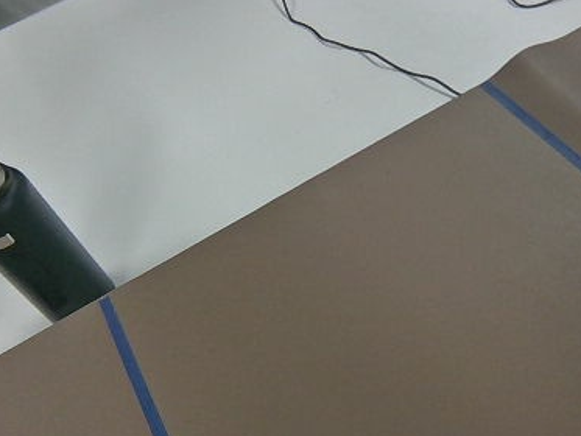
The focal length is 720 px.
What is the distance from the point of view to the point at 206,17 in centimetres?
106.2

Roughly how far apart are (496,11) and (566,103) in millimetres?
313

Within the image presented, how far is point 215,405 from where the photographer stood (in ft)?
1.80

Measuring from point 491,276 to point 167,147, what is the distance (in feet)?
1.59

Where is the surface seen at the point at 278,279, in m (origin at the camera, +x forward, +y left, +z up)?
(0.605, 0.010, -0.051)

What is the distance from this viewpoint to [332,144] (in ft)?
2.75

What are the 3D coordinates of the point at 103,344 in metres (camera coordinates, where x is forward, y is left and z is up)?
(0.611, 0.153, -0.105)

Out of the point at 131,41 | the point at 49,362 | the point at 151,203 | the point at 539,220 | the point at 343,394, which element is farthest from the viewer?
the point at 131,41

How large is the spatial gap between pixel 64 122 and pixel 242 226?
438mm

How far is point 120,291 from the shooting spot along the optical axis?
2.102ft

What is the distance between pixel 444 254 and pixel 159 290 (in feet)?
0.80

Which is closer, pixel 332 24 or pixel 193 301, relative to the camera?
pixel 193 301

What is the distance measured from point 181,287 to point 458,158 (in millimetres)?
266

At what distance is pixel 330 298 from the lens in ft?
1.90

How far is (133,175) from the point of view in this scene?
0.89 meters

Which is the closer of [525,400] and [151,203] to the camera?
[525,400]

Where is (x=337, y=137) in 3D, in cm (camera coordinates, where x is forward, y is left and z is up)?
(84.0, -5.4, 9.3)

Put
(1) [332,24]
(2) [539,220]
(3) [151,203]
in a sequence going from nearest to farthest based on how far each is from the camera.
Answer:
1. (2) [539,220]
2. (3) [151,203]
3. (1) [332,24]

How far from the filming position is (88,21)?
44.54 inches

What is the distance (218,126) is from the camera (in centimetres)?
90.6

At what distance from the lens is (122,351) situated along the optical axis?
1.973 ft

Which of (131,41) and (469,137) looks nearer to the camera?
(469,137)

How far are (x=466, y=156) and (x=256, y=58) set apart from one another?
0.42m
